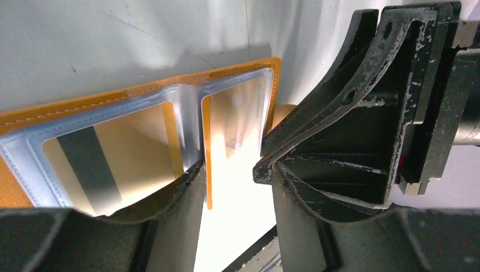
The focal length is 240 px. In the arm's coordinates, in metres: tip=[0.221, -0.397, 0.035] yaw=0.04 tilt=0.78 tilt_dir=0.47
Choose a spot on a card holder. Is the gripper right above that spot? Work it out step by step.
Card holder: pixel (92, 158)
Spot straight below the gripper: (217, 152)
Error right in the image: about -0.069 m
Error up in the image: about 0.033 m, after correcting for the viewing angle (in raw pixels, the point is below the landing spot)
Image right, in the arm's axes = (cos(yaw), sin(yaw)) = (cos(0.04), sin(0.04)) = (0.999, 0.040)
Image up, in the arm's axes = (-sin(yaw), cos(yaw)) = (-0.040, 0.999)
Move = error right * image right + error up * image up = -0.069 * (0.999, 0.040) + 0.033 * (-0.040, 0.999) = (-0.070, 0.030) m
Target = tip + move = (0.221, -0.397) + (-0.070, 0.030) = (0.151, -0.367) m
Length of the move = sqrt((-0.070)^2 + 0.030^2) = 0.076 m
Lined up (within 0.02 m)? 0.076 >= 0.02, so no
